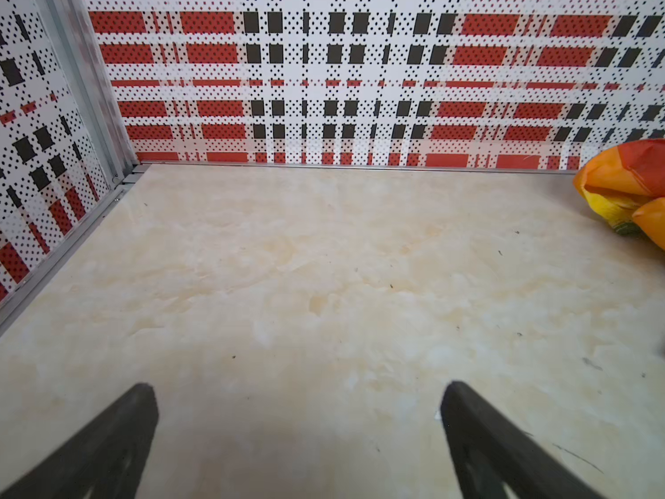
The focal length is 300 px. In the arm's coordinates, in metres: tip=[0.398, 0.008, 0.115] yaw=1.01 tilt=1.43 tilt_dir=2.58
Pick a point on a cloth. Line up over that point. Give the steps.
Cloth: at (648, 183)
Where the gripper would land: below the image
Offset right in the image: about 0.360 m
Offset up in the image: about 0.219 m
Image right, in the arm's axes = (cos(yaw), sin(yaw)) = (cos(1.01), sin(1.01)) = (0.532, 0.847)
Image up, in the arm's axes = (-sin(yaw), cos(yaw)) = (-0.847, 0.532)
Move = offset right * image right + offset up * image up = 0.360 * (0.532, 0.847) + 0.219 * (-0.847, 0.532) = (0.006, 0.421) m
Goal = tip + move = (0.398, 0.008) + (0.006, 0.421) = (0.404, 0.429) m
Distance to move = sqrt(0.006^2 + 0.421^2) = 0.421 m
Lined up before moving (within 0.02 m)? 0.421 >= 0.02, so no
